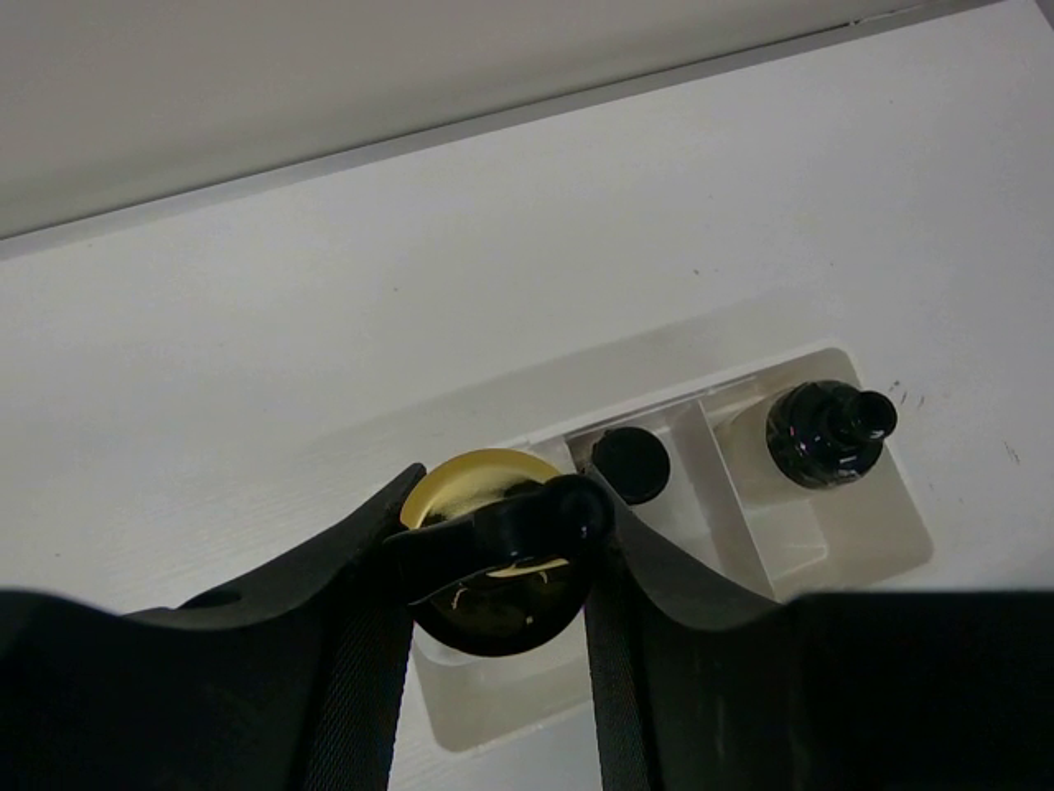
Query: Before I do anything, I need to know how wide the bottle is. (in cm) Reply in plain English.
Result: Roughly 5.6 cm.
